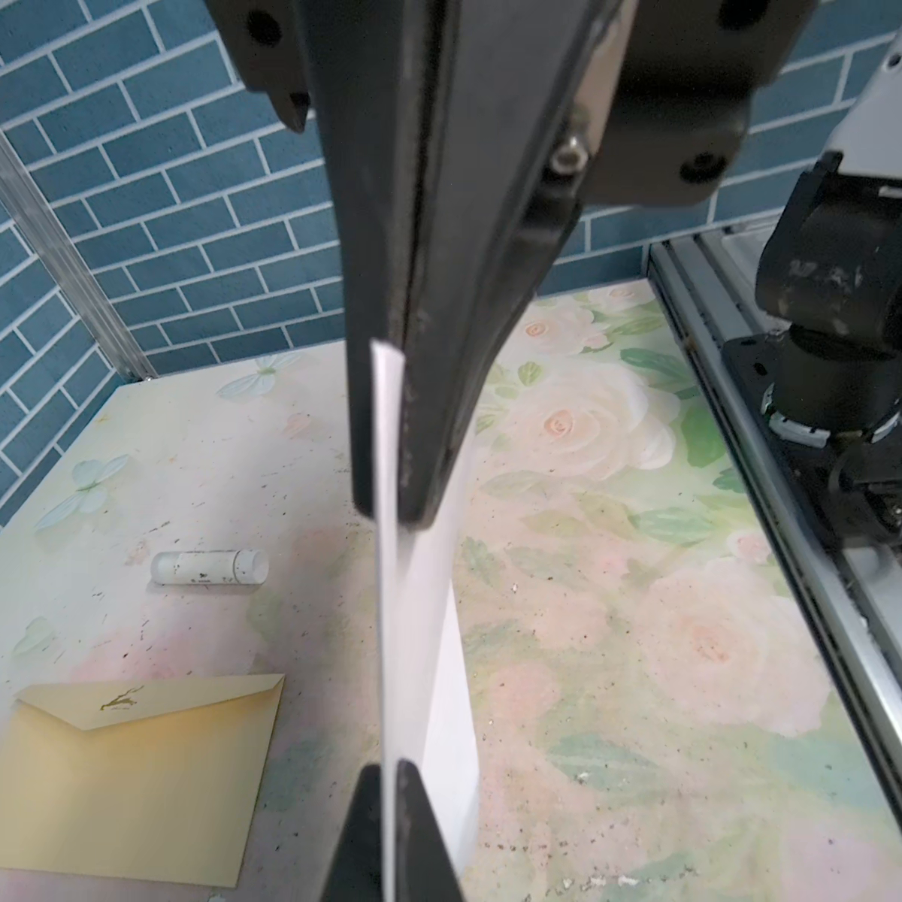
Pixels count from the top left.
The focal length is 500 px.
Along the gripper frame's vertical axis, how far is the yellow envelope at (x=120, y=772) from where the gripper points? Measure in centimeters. 20.9 down
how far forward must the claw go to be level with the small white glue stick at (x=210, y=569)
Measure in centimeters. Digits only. 27.2
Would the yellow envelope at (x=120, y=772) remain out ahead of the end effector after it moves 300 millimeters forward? No
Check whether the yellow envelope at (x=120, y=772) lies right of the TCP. No
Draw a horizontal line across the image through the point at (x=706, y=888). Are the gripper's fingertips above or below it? Above
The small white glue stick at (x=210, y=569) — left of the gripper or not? Yes
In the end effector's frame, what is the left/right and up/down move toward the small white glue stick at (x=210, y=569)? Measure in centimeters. 13.3 left; 14.1 down
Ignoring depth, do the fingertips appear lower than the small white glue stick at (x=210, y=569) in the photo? Yes
